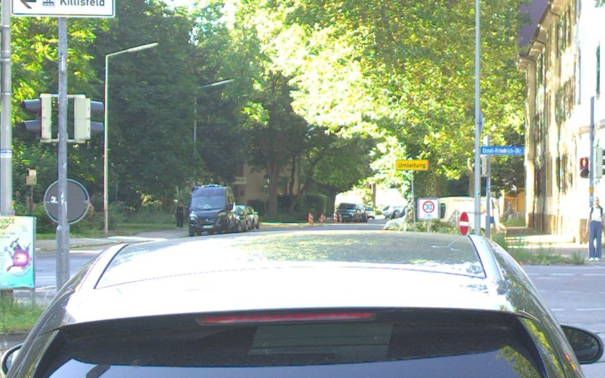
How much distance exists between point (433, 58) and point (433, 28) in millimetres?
2323

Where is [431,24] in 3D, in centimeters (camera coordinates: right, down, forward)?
(422, -532, 6321)

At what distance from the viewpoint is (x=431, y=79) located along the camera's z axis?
212 ft

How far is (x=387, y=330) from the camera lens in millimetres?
4055

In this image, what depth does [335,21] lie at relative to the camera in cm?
6243

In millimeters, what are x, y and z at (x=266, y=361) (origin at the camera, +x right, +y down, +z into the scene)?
(-76, 363, 4097)

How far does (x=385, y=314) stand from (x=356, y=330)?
0.23 ft

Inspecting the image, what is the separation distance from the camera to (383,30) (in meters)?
67.2

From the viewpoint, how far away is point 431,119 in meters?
62.9

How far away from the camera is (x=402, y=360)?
4.03 meters

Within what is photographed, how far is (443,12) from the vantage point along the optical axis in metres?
62.5

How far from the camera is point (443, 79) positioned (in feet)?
217

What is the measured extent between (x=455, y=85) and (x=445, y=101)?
5.42 feet

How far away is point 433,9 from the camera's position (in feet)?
203

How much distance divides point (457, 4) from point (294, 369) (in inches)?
2389

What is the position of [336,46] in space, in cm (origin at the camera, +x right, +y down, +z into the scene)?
(114, -476, 6540)
